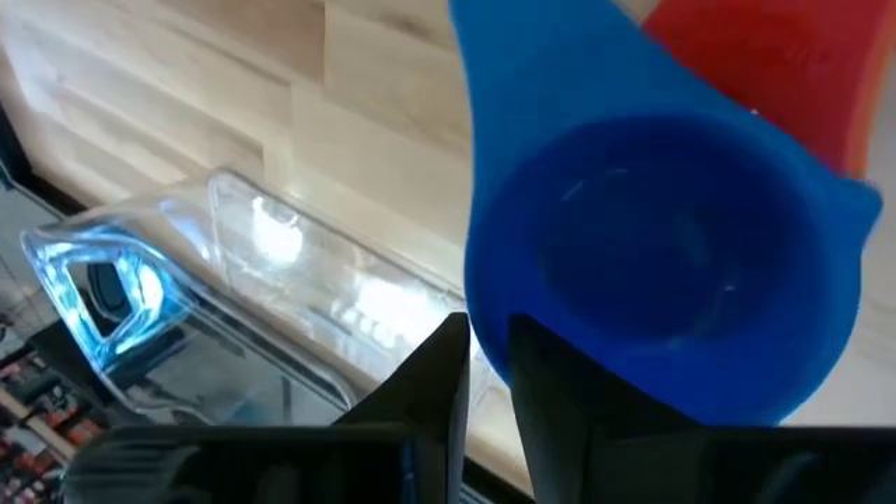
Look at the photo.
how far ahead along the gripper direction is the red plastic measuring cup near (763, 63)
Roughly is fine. Roughly 2 inches.
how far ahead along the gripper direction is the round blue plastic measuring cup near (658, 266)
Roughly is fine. Roughly 1 inch.
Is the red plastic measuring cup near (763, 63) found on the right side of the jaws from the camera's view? Yes.
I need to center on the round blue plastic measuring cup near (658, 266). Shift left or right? Right.
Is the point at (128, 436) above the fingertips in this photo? No.
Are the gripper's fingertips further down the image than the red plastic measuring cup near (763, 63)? Yes.
